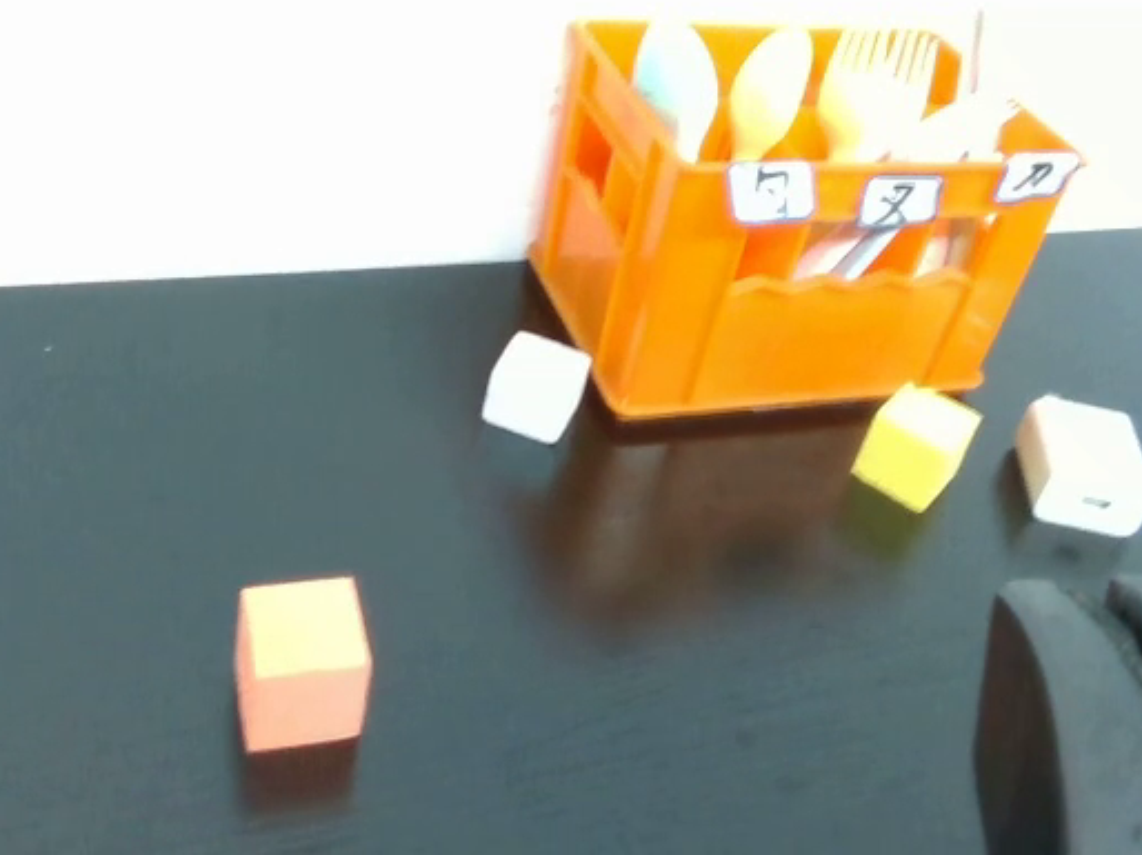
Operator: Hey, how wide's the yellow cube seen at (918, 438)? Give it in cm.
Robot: about 4.1 centimetres
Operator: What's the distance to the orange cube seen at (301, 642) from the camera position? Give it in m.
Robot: about 0.427 metres
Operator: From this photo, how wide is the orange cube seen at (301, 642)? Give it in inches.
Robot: about 1.7 inches
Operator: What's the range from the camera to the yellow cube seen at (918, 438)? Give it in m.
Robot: about 0.585 metres
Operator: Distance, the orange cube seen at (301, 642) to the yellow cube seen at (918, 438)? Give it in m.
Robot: about 0.290 metres
